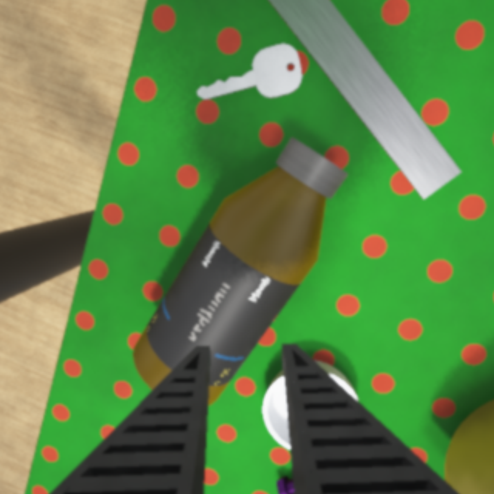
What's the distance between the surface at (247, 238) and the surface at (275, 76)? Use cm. 8.6 cm
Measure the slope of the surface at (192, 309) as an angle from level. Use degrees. 22 deg
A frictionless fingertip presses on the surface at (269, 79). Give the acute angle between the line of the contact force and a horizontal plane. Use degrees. 90 deg
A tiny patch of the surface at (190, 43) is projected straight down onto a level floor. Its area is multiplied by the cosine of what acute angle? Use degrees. 0 deg
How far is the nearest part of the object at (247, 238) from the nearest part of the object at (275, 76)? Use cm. 2.8 cm
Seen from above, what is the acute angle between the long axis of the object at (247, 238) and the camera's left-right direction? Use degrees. 58 deg
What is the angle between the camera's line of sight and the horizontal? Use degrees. 74 deg
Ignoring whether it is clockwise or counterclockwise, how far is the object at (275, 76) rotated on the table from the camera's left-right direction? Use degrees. 13 deg
